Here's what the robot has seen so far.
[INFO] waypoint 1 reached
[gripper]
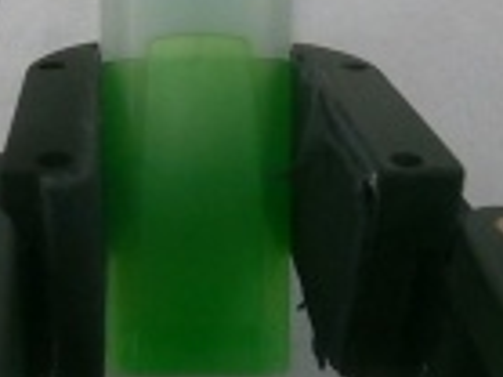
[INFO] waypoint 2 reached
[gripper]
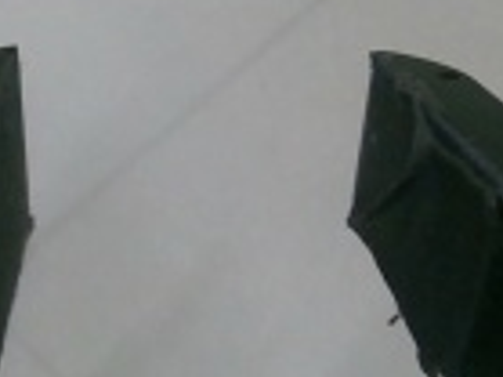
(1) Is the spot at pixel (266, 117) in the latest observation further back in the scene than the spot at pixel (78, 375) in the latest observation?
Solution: yes
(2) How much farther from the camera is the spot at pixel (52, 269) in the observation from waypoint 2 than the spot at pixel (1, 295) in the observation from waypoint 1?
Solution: 10.5 centimetres
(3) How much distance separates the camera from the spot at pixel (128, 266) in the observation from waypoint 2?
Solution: 17.6 centimetres
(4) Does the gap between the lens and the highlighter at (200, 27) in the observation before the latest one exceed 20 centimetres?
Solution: no
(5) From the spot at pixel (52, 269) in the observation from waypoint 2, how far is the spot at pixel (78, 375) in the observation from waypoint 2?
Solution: 2.5 centimetres
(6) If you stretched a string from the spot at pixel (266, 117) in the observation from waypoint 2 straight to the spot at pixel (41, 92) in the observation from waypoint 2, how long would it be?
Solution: 5.8 centimetres
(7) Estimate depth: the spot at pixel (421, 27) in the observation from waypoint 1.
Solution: 11.2 centimetres
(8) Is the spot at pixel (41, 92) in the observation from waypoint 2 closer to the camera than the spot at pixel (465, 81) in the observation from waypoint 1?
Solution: no
